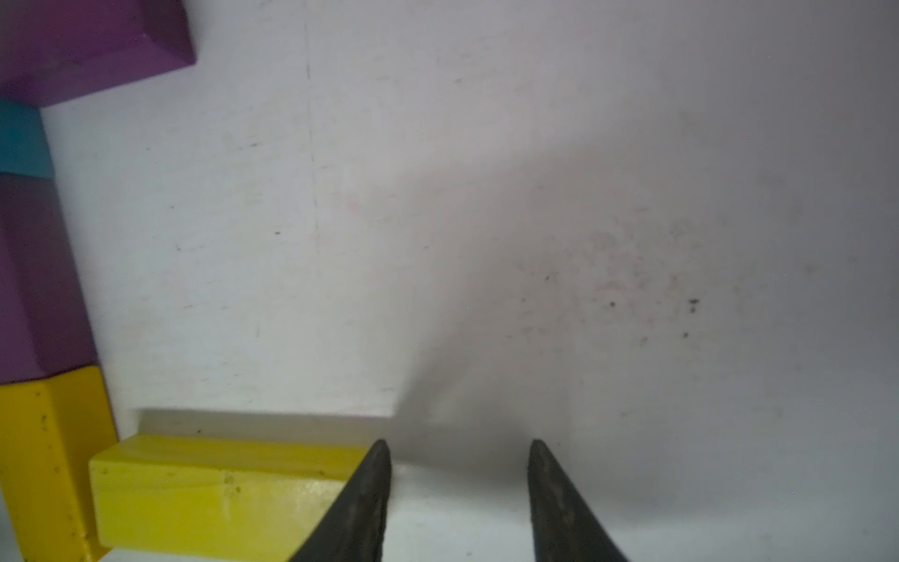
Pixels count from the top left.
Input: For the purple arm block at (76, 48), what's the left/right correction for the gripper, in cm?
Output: left: 10.2 centimetres
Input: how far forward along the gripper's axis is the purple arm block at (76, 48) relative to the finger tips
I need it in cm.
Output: approximately 3.8 centimetres
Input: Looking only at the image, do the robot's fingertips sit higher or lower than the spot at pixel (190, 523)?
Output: higher
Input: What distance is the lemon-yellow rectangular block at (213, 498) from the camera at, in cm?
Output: approximately 9.7 centimetres
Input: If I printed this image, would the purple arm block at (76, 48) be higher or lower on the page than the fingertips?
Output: higher
